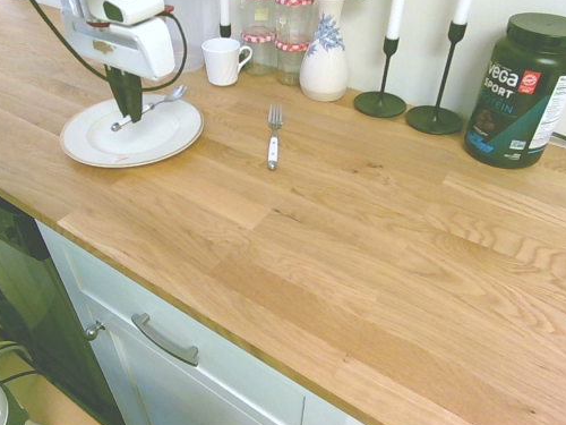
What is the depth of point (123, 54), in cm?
61.0
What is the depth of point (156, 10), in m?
0.571
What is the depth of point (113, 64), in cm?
63.8
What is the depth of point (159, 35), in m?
0.578
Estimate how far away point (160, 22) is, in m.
0.581
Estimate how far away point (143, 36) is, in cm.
56.1
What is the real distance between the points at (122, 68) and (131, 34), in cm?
9.0
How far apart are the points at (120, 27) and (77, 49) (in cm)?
14.5
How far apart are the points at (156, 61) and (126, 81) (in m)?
0.093
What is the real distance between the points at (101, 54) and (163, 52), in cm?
11.6
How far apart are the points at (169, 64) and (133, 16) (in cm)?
7.9
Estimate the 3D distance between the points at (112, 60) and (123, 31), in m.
0.079
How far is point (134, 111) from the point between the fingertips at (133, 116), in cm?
2.2
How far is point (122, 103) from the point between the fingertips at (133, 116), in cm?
2.9
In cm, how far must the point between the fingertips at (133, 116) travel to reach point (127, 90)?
6.0
